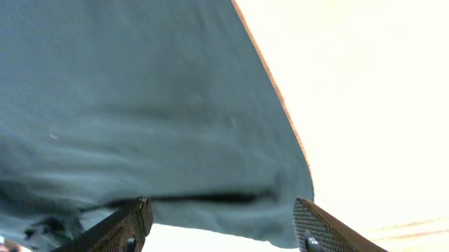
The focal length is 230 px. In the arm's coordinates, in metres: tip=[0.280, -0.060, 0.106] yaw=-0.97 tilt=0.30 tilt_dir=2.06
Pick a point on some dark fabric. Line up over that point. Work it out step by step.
Dark fabric: pixel (142, 115)
Spot straight below the gripper: (262, 115)
Offset right in the image ≈ -0.127 m
Offset up in the image ≈ -0.016 m
Image right, in the arm's axes = (cos(yaw), sin(yaw)) = (cos(-0.97), sin(-0.97)) = (0.565, -0.825)
Image up, in the arm's axes = (-sin(yaw), cos(yaw)) = (0.825, 0.565)
Move = offset right × image right + offset up × image up = -0.127 × (0.565, -0.825) + (-0.016) × (0.825, 0.565) = (-0.085, 0.096) m
Goal = tip + move = (0.280, -0.060) + (-0.085, 0.096) = (0.195, 0.036) m
Length of the move = √((-0.085)² + 0.096²) = 0.128 m
Lined up to begin with (within 0.02 m)? 0.128 ≥ 0.02, so no
